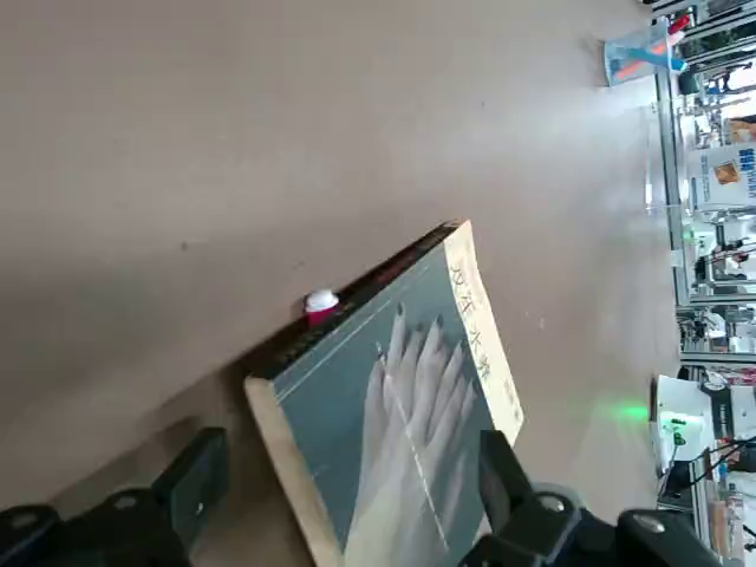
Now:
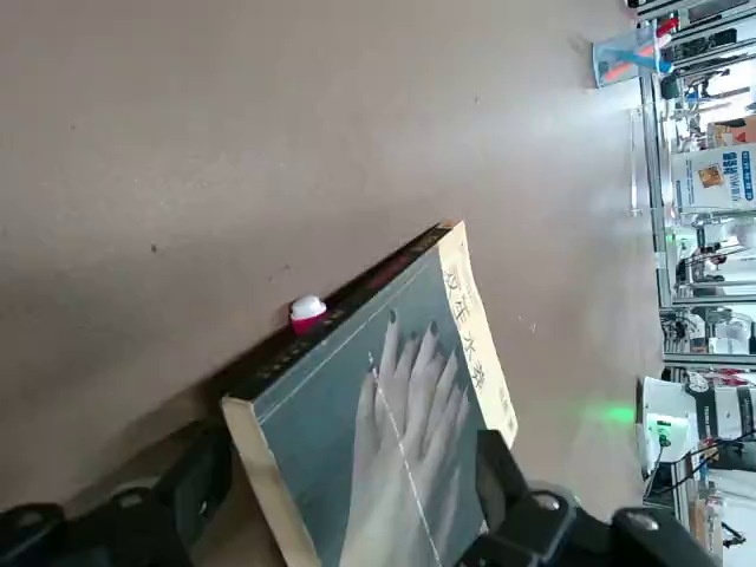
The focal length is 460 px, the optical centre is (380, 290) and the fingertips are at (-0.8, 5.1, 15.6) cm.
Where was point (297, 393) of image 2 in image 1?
[311, 376]
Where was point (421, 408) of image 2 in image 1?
[427, 395]
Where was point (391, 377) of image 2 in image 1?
[398, 365]
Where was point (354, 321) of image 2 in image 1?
[364, 312]
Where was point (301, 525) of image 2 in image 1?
[316, 495]
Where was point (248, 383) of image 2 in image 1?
[268, 365]
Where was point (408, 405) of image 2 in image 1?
[414, 392]
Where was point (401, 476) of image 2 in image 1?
[407, 457]
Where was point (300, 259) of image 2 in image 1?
[314, 256]
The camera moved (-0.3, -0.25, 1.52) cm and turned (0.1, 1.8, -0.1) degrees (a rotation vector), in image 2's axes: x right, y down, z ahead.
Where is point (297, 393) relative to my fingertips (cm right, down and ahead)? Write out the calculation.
In image 1: (311, 376)
Lens distortion: small
With the camera's turn undone = (311, 376) rotated by (-0.1, -1.8, 0.1) degrees = (296, 377)
Parallax in y = 377 - 393 = -16 px
Pixels from centre = 377 - 290 = 87 px
Depth = (focal length * move down - pixels from centre * move ahead) / parallax = (460 * (-0.25) - 87 * 1.52) / (-16) = (-115 - 132.24) / (-16) = -247.24 / (-16) = 15.5 cm
Right of the camera = (x - centre x) * depth / focal length = (297 - 380) * 15.5 / 460 = -2.8 cm
Down from the camera = (y - centre y) * depth / focal length = (393 - 290) * 15.5 / 460 = 3.5 cm
Offset = (right, down, depth) - fingertips = (-2.8, 3.5, 15.5) - (-0.8, 5.1, 15.6) = (-2.0, -1.6, -0.1) cm
Between the fingers? maybe
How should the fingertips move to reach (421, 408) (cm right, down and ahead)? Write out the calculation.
In image 1: (427, 395)
Lens distortion: small
With the camera's turn undone = (427, 395) rotated by (-0.1, -1.8, 0.1) degrees = (412, 396)
Parallax in y = 396 - 408 = -12 px
Pixels from centre = 396 - 290 = 106 px
Depth = (focal length * move down - pixels from centre * move ahead) / parallax = (460 * (-0.25) - 106 * 1.52) / (-12) = (-115 - 161.12) / (-12) = -276.12 / (-12) = 23.0 cm
Right of the camera = (x - centre x) * depth / focal length = (421 - 380) * 23.0 / 460 = 2.0 cm
Down from the camera = (y - centre y) * depth / focal length = (408 - 290) * 23.0 / 460 = 5.9 cm
Offset = (right, down, depth) - fingertips = (2.0, 5.9, 23.0) - (-0.8, 5.1, 15.6) = (2.8, 0.8, 7.4) cm
Between the fingers? no
